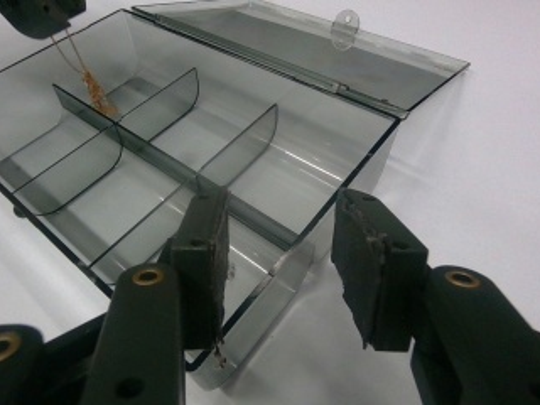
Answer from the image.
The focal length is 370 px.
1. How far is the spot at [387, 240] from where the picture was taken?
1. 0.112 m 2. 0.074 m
2
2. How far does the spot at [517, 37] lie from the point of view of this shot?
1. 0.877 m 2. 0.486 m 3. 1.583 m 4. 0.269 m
4
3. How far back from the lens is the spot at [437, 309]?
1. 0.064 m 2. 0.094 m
1
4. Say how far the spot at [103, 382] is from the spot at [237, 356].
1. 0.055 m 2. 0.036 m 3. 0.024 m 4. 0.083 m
4
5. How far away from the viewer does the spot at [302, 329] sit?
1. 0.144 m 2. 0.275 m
1
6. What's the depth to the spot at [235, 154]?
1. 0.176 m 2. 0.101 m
1
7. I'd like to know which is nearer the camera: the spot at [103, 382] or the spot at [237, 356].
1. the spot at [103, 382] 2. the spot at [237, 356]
1
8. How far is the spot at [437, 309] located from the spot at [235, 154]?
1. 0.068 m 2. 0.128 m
2
